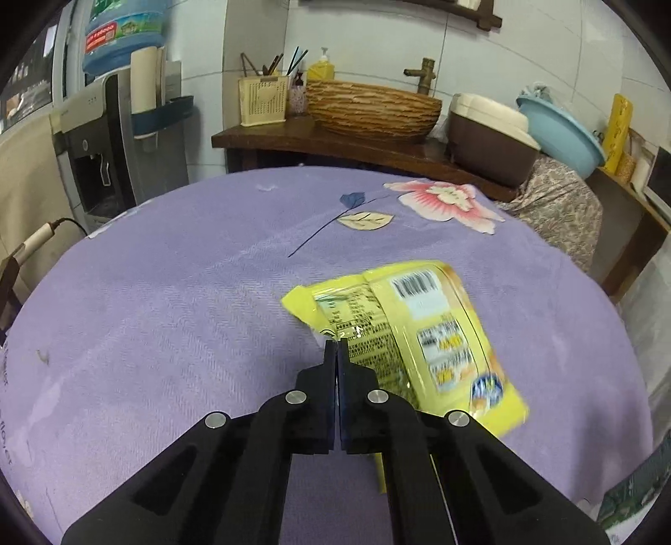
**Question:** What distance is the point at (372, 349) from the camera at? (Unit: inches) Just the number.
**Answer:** 5.2

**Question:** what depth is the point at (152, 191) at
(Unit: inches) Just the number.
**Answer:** 21.9

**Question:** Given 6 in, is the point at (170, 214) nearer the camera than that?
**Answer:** No.

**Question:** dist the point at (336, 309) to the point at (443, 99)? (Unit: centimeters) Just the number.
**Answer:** 98.2

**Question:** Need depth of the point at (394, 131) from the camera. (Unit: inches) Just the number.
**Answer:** 20.8

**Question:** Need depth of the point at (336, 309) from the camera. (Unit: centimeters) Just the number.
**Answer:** 14.6

